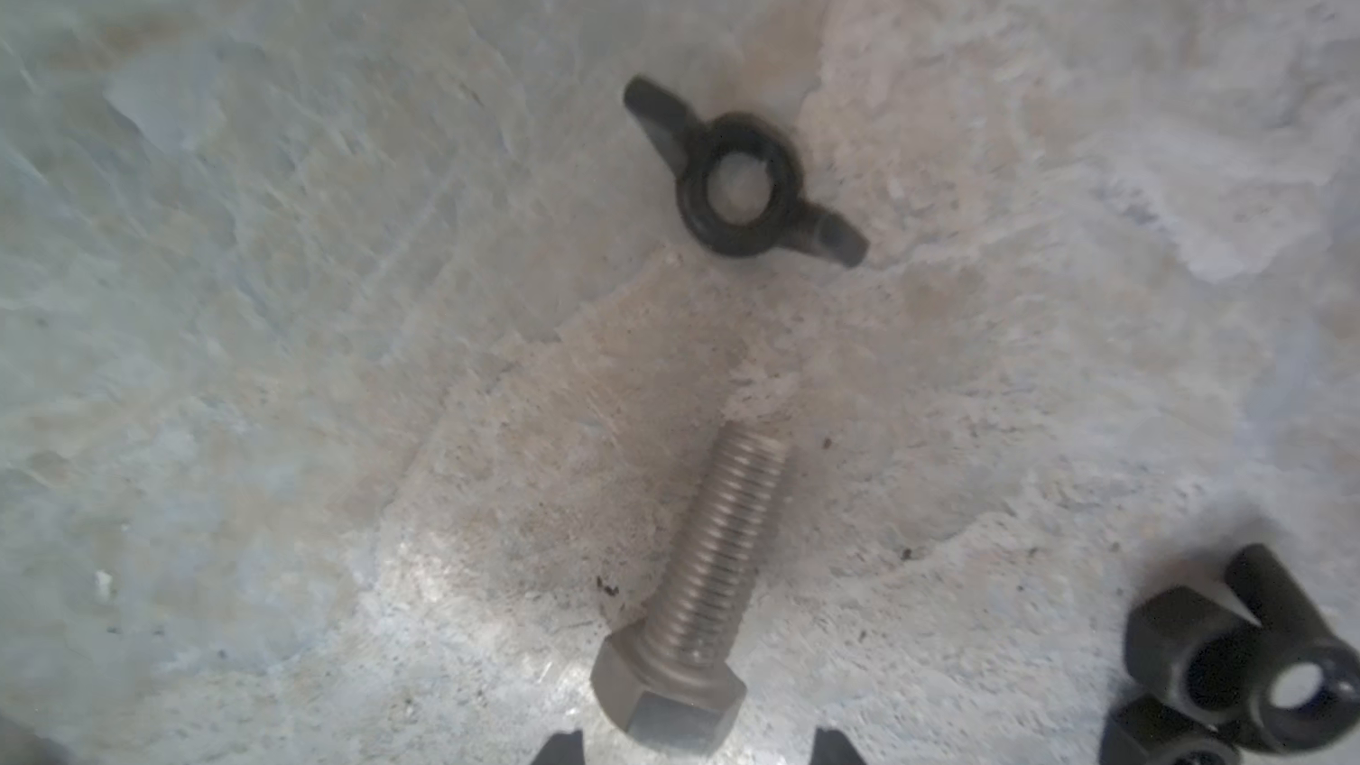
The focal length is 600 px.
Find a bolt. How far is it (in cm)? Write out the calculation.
Location: (670, 694)
Edges: (643, 743), (768, 438)
Size in pixels = sqrt((768 - 643)**2 + (743 - 438)**2) = 330 px
Physical size ~ 5.6 cm
Distance from the camera = focal length * physical size / size in pixels = 600 * 5.6 / 330 = 10.2 cm
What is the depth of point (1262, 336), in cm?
11.2
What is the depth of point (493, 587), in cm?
11.1
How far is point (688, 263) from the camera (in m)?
0.103
